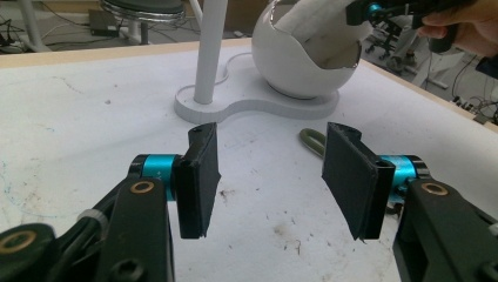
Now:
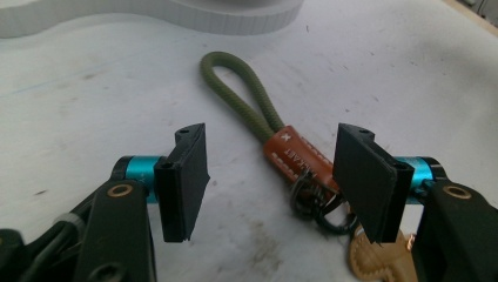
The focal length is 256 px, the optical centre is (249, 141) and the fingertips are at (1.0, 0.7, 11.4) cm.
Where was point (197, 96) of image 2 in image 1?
[304, 151]
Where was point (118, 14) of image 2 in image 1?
[250, 111]
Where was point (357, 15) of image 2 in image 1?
[368, 105]
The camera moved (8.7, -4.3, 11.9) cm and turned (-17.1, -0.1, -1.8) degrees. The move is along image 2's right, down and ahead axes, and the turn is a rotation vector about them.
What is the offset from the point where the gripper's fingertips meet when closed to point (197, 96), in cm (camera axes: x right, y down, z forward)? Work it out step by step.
Same point in image 1: (304, 151)
Lens distortion: small
Without the rotation = (304, 151) rotated by (17.1, 0.1, 1.8) degrees = (307, 75)
Shift in x = 307 - 197 = 110 px
Pixels from centre = 307 - 249 = 58 px
Depth = (focal length × move right - pixels from centre × move ahead) / shift = (256 × 8.7 - 58 × 11.9) / 110 = (2227.2 - 690.2) / 110 = 1537 / 110 = 14.0 cm
Right of the camera = (x - centre x) × depth / focal length = (197 - 249) × 14.0 / 256 = -2.8 cm
Down from the camera = (y - centre y) × depth / focal length = (96 - 141) × 14.0 / 256 = -2.5 cm
From the fingertips = (right, down, depth) - fingertips = (-2.8, -2.5, 14.0) - (1.0, 0.7, 11.4) = (-3.8, -3.2, 2.6) cm
Between the fingers? no
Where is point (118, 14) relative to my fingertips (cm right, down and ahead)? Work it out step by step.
Same point in image 1: (250, 111)
Lens distortion: small
Without the rotation = (250, 111) rotated by (17.1, 0.1, 1.8) degrees = (253, 28)
Shift in x = 253 - 118 = 135 px
Pixels from centre = 253 - 249 = 4 px
Depth = (focal length × move right - pixels from centre × move ahead) / shift = (256 × 8.7 - 4 × 11.9) / 135 = (2227.2 - 47.6) / 135 = 2179.6 / 135 = 16.1 cm
Right of the camera ≈ -8.4 cm
Down from the camera ≈ -8.0 cm
From the fingertips = (right, down, depth) - fingertips = (-8.4, -8.0, 16.1) - (1.0, 0.7, 11.4) = (-9.4, -8.7, 4.7) cm
Between the fingers? no
